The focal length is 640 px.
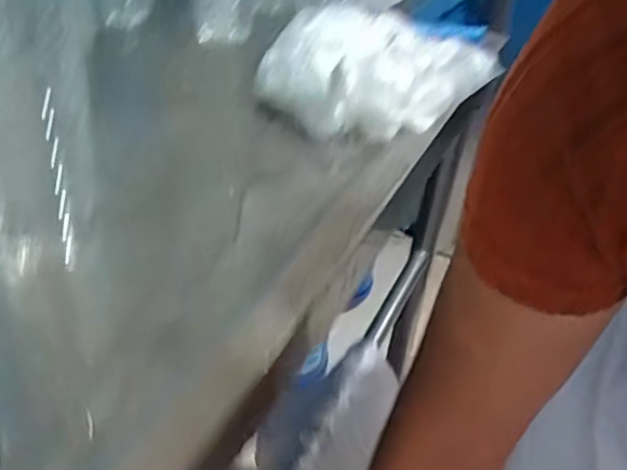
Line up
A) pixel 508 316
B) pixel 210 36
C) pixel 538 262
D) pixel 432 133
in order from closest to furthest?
1. pixel 538 262
2. pixel 508 316
3. pixel 432 133
4. pixel 210 36

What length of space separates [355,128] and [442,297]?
17.9 cm

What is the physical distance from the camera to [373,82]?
479 mm

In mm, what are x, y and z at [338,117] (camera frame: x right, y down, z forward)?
(20, -91, 498)

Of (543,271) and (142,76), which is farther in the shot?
(142,76)

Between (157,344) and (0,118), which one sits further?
(0,118)

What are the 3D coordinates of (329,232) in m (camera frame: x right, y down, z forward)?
(0.010, -0.001, 0.390)

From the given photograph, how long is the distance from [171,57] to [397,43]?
0.760 feet

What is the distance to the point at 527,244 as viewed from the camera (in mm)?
283

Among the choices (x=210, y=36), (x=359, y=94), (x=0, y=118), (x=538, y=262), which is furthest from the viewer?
(x=210, y=36)

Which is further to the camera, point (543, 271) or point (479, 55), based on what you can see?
point (479, 55)

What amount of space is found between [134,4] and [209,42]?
0.291 ft

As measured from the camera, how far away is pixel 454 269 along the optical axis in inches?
14.39

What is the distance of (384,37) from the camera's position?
1.984 feet

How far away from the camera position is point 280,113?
0.525 metres

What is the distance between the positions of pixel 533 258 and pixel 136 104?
47.6 cm

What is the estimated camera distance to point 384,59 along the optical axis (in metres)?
0.486

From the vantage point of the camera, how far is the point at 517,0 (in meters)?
1.375

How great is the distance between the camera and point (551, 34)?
0.825 ft

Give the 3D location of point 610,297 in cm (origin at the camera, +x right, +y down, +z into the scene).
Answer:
(13.7, 2.9, 29.3)

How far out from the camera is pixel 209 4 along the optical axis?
635 millimetres

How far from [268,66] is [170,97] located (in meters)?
0.186

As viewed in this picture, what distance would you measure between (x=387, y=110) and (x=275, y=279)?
0.663 ft
